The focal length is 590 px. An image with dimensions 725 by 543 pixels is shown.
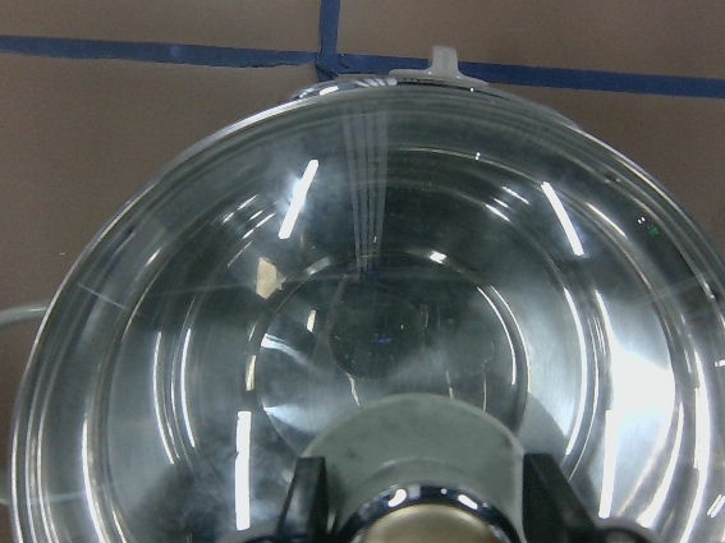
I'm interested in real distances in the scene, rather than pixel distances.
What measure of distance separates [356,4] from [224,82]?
7.9cm

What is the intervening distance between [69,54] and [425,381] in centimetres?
24.7

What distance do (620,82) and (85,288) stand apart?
27.2cm

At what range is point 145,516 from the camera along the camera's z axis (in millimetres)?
215

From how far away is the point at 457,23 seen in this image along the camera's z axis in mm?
305

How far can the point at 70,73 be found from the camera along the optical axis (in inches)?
12.26

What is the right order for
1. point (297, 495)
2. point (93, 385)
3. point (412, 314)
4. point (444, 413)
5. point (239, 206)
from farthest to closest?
point (412, 314)
point (239, 206)
point (93, 385)
point (444, 413)
point (297, 495)

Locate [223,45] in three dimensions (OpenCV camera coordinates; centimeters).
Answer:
(-7.2, -11.7, 30.9)

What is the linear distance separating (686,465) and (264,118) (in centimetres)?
18.1

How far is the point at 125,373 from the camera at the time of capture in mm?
208

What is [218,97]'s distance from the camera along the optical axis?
311 millimetres

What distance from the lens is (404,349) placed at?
292 millimetres

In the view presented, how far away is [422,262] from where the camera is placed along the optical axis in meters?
0.282

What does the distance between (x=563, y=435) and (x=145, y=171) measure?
0.250m

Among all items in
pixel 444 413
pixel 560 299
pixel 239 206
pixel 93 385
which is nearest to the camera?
pixel 444 413

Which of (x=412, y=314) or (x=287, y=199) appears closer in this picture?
(x=287, y=199)

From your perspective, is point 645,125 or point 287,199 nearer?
point 287,199

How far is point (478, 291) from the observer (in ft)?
0.929

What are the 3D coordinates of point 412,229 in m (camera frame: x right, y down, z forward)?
(0.023, -0.019, 0.273)

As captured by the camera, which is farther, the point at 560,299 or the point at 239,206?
the point at 560,299

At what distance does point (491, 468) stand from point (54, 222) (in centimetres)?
26.9

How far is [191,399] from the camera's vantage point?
0.756ft

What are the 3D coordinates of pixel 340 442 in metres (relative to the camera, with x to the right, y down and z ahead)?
(-0.006, 0.047, 0.163)
